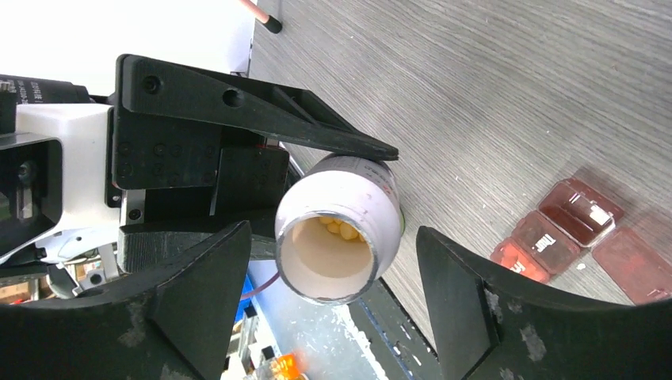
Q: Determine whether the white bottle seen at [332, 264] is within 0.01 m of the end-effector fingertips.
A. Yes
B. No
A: B. No
